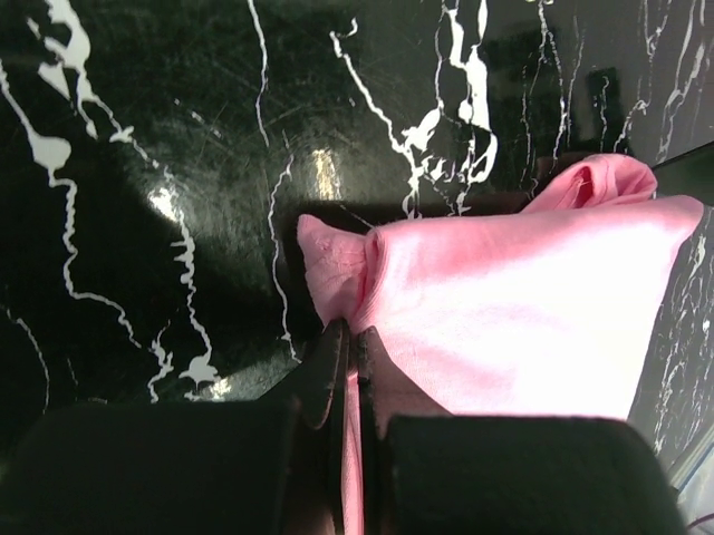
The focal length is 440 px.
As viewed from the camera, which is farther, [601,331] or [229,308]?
[601,331]

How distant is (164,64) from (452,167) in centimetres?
10.8

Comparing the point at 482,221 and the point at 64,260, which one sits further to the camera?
the point at 482,221

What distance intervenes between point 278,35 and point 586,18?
15.6 centimetres

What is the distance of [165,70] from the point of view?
103mm

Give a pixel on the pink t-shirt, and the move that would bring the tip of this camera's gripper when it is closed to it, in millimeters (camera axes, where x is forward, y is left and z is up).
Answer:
(513, 301), offset (29, -66, 7)

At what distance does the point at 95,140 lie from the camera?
99 mm

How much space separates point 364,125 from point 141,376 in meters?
0.101

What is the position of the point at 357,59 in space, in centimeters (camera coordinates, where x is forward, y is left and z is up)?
(13.3, 0.0, 6.5)

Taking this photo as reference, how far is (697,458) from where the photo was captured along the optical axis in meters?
0.689

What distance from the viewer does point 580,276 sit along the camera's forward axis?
0.197m

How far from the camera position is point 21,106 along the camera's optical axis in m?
0.089

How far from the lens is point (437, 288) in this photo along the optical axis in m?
0.150

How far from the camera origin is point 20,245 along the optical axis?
0.096 meters

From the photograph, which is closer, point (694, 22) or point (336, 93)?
point (336, 93)

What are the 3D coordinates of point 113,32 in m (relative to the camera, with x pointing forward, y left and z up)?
(0.095, 0.054, 0.053)

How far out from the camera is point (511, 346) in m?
0.191
